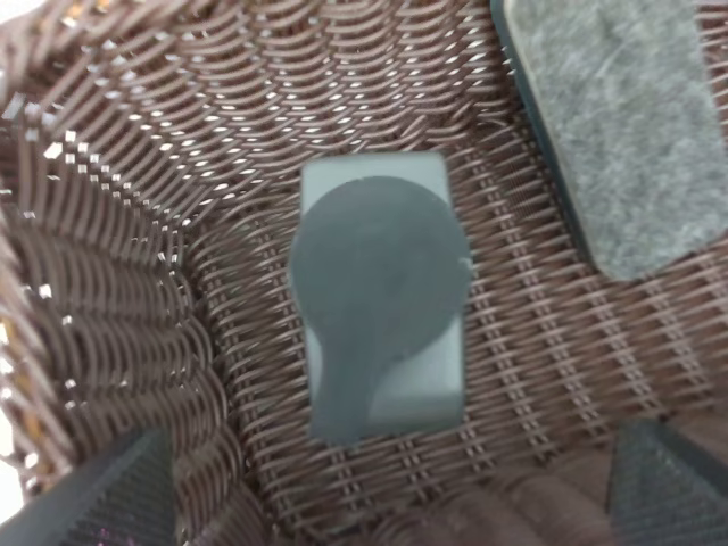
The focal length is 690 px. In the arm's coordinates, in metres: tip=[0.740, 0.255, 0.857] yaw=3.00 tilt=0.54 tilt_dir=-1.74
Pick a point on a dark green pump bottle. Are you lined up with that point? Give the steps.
Dark green pump bottle: at (381, 300)
Spot straight below the gripper: (383, 434)
Gap right in the picture ≈ -0.001 m
Gap up in the picture ≈ 0.026 m
Picture right, in the arm's axes = (cos(yaw), sin(yaw)) = (cos(3.00), sin(3.00)) = (-0.990, 0.141)
Picture up, in the arm's axes = (-sin(yaw), cos(yaw)) = (-0.141, -0.990)
Move = gap right * picture right + gap up * picture up = -0.001 * (-0.990, 0.141) + 0.026 * (-0.141, -0.990) = (-0.003, -0.026) m
New position = tip + move = (0.740, 0.255) + (-0.003, -0.026) = (0.737, 0.229) m
Distance to move = sqrt((-0.003)^2 + (-0.026)^2) = 0.026 m
Lined up (within 0.02 m)? 0.026 >= 0.02, so no
